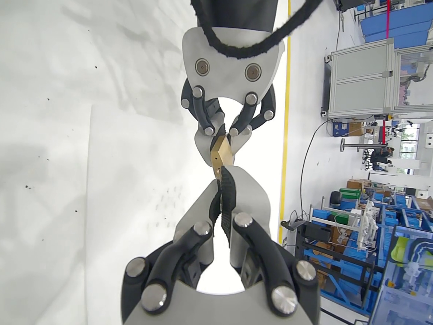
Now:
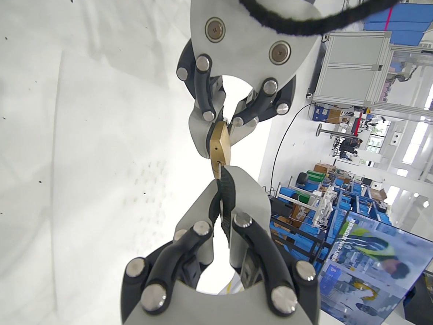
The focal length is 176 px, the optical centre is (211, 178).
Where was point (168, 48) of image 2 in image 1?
[176, 91]
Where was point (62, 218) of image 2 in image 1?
[94, 244]
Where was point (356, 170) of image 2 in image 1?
[396, 181]
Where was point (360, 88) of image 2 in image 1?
[375, 96]
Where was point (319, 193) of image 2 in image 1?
[358, 211]
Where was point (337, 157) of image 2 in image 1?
[370, 170]
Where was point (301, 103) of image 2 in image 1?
[316, 122]
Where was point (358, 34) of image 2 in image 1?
[360, 48]
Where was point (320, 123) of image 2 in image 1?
[342, 138]
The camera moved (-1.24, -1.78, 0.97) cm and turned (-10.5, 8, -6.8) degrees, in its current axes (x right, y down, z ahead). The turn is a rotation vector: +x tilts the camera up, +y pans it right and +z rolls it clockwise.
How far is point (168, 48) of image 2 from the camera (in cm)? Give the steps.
In image 1: (176, 91)
Lens distortion: too large to triangulate
Depth ~ 19.5 cm
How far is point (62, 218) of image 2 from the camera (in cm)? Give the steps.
In image 1: (94, 244)
Lens distortion: too large to triangulate
Depth ~ 17.0 cm
